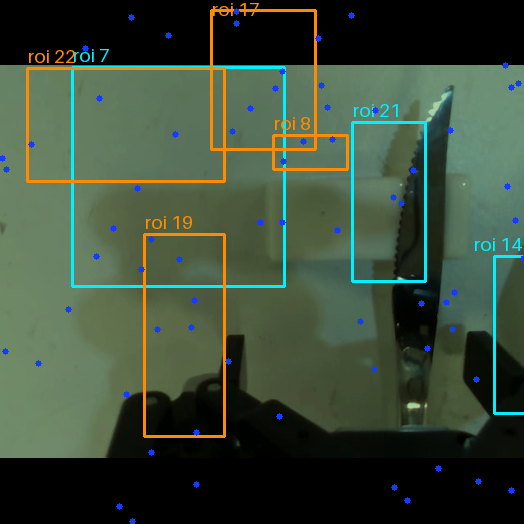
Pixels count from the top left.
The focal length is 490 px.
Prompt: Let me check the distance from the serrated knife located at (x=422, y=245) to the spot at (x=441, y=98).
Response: about 5.4 centimetres

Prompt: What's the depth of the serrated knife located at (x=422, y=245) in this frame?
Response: about 18.1 centimetres

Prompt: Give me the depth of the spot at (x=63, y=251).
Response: about 20.8 centimetres

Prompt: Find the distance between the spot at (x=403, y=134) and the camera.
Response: about 19.2 centimetres

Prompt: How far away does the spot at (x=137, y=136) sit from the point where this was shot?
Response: about 20.0 centimetres

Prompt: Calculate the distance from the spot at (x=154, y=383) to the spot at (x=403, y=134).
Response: about 14.5 centimetres

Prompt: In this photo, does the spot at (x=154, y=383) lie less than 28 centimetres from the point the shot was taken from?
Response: yep

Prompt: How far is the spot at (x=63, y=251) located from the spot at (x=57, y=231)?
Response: about 0.8 centimetres

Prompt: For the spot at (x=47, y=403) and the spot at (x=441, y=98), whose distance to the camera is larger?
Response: the spot at (x=47, y=403)

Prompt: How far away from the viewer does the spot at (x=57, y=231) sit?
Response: about 20.7 centimetres

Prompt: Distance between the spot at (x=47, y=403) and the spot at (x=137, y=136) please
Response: about 12.2 centimetres

